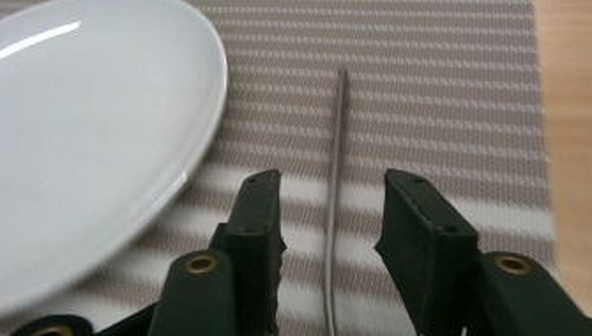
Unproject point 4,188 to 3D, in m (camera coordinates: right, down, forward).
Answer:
(-0.141, 0.010, 0.186)

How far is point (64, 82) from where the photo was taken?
22.4cm

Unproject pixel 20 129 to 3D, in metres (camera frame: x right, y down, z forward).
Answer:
(-0.148, -0.020, 0.207)

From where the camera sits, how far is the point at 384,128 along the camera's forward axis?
17.4cm

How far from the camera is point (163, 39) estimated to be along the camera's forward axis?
223 mm

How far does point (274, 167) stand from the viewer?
0.563 feet

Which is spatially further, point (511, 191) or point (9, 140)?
point (9, 140)

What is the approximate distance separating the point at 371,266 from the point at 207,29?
0.487ft

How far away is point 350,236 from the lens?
5.83 inches

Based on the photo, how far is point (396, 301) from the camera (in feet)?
0.43

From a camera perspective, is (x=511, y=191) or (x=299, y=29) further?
(x=299, y=29)

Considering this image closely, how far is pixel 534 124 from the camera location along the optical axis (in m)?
0.16

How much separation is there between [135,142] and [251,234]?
5.37 inches

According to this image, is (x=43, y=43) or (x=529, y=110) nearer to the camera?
(x=529, y=110)

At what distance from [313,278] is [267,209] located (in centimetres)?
6.8

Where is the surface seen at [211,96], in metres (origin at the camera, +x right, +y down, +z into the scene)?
(-0.039, -0.033, 0.180)

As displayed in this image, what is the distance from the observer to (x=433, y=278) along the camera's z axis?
7.5cm

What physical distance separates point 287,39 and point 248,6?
0.148 ft

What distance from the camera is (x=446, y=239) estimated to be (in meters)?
0.07

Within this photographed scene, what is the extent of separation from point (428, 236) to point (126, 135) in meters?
0.16

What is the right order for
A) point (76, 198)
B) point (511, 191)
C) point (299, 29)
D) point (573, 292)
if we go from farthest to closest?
point (299, 29), point (76, 198), point (511, 191), point (573, 292)

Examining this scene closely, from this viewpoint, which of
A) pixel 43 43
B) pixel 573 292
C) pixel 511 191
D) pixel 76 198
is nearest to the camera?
pixel 573 292

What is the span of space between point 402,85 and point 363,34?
4.4 centimetres
